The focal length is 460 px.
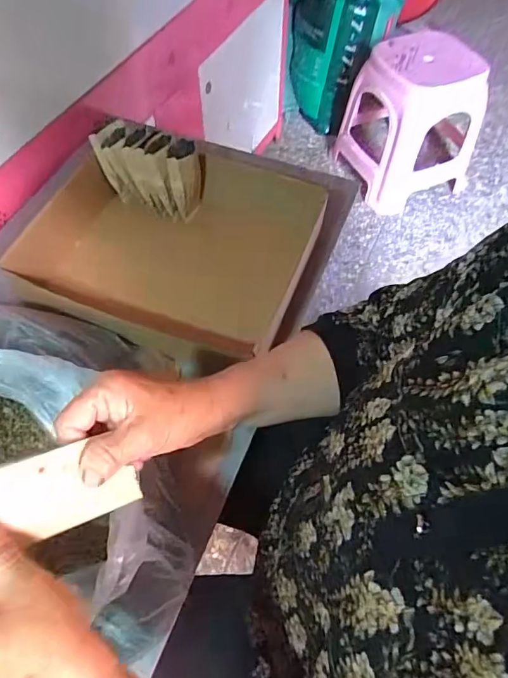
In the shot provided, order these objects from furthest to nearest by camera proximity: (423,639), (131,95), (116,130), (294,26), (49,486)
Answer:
(294,26) → (131,95) → (116,130) → (49,486) → (423,639)

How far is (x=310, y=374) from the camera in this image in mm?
381

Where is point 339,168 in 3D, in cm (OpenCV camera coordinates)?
(29.9, -59.7, 162.9)

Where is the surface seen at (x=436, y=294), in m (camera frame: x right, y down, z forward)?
(0.130, -0.032, 0.330)

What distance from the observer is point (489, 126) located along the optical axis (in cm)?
183.0

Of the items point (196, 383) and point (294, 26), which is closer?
point (196, 383)

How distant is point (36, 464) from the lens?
11.24 inches

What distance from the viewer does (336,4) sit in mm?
1441

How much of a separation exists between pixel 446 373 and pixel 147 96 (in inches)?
52.81

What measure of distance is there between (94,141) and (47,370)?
362 millimetres

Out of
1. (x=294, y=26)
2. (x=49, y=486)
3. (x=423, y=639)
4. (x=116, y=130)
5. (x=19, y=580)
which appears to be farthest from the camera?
(x=294, y=26)

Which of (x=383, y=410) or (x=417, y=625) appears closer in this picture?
(x=417, y=625)

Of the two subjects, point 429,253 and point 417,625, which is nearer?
point 417,625

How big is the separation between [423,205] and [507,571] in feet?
4.98

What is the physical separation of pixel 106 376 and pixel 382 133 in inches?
68.09

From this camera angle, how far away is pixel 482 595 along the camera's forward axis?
0.20 m

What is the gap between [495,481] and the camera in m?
0.21

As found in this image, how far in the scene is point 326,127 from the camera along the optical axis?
1.74m

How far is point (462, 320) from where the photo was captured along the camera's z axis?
0.27 meters

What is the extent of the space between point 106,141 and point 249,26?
98.2cm

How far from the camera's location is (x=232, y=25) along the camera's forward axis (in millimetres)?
1183

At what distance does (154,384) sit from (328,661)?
0.668 feet

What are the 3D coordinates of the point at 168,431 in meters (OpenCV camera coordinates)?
(-0.058, 0.063, 0.316)
